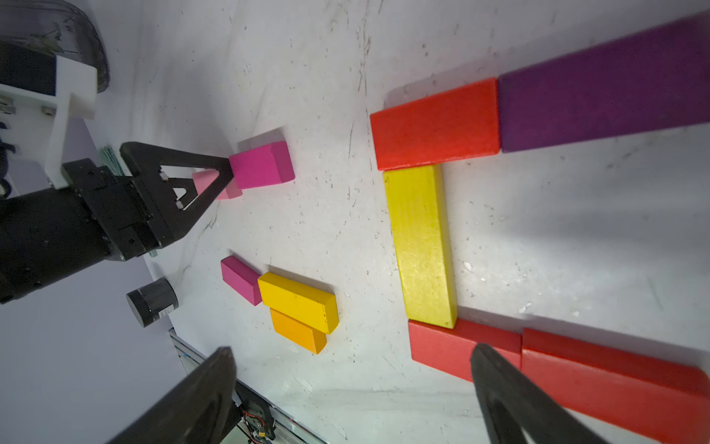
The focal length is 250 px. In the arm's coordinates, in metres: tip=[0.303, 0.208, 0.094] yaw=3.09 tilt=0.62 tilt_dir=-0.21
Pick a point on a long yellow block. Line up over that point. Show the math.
Long yellow block: at (421, 245)
Going straight down, the gripper lands at: (417, 274)
Offset right in the image: about 0.000 m
Offset up in the image: about 0.018 m
Image right, in the arm's axes = (cos(yaw), sin(yaw)) = (cos(3.09), sin(3.09)) = (-0.999, 0.052)
Image up, in the arm's axes = (-sin(yaw), cos(yaw)) = (-0.052, -0.999)
Move = offset right * image right + offset up * image up = 0.000 * (-0.999, 0.052) + 0.018 * (-0.052, -0.999) = (-0.001, -0.018) m
New position = tip + move = (0.303, 0.208) + (-0.001, -0.018) = (0.302, 0.190) m
Distance to move = sqrt((-0.001)^2 + (-0.018)^2) = 0.018 m
Lined up before moving (within 0.02 m)? 0.018 < 0.02, so yes
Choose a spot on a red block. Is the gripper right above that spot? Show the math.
Red block: at (436, 123)
Going straight down, the gripper lands at: (417, 274)
Offset right in the image: about 0.002 m
Offset up in the image: about 0.078 m
Image right, in the arm's axes = (cos(yaw), sin(yaw)) = (cos(3.09), sin(3.09)) = (-0.999, 0.052)
Image up, in the arm's axes = (-sin(yaw), cos(yaw)) = (-0.052, -0.999)
Move = offset right * image right + offset up * image up = 0.002 * (-0.999, 0.052) + 0.078 * (-0.052, -0.999) = (-0.006, -0.078) m
New position = tip + move = (0.303, 0.208) + (-0.006, -0.078) = (0.297, 0.130) m
Distance to move = sqrt((-0.006)^2 + (-0.078)^2) = 0.078 m
Lined up (within 0.02 m)? 0.078 >= 0.02, so no
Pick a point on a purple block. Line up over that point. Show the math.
Purple block: at (602, 83)
Going straight down, the gripper lands at: (417, 274)
Offset right in the image: about 0.055 m
Offset up in the image: about 0.091 m
Image right, in the arm's axes = (cos(yaw), sin(yaw)) = (cos(3.09), sin(3.09)) = (-0.999, 0.052)
Image up, in the arm's axes = (-sin(yaw), cos(yaw)) = (-0.052, -0.999)
Move = offset right * image right + offset up * image up = 0.055 * (-0.999, 0.052) + 0.091 * (-0.052, -0.999) = (-0.060, -0.088) m
New position = tip + move = (0.303, 0.208) + (-0.060, -0.088) = (0.243, 0.120) m
Distance to move = sqrt((-0.060)^2 + (-0.088)^2) = 0.107 m
Lined up before moving (within 0.02 m)? 0.107 >= 0.02, so no
